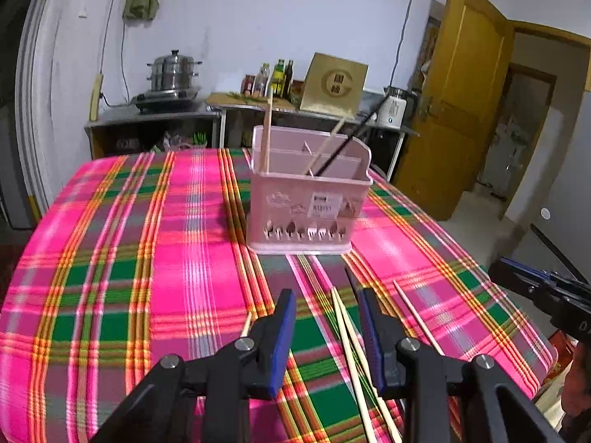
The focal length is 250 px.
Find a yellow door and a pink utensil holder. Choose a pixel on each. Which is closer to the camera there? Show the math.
Yellow door: pixel (457, 92), depth ≈ 136.6 cm
Pink utensil holder: pixel (307, 203), depth ≈ 29.4 cm
Comparison: 29.4 < 136.6
Closer: pink utensil holder
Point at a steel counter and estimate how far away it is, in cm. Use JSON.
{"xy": [165, 112], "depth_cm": 89.1}
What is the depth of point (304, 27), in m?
1.199
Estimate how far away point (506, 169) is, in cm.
327.7
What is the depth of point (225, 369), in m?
0.064
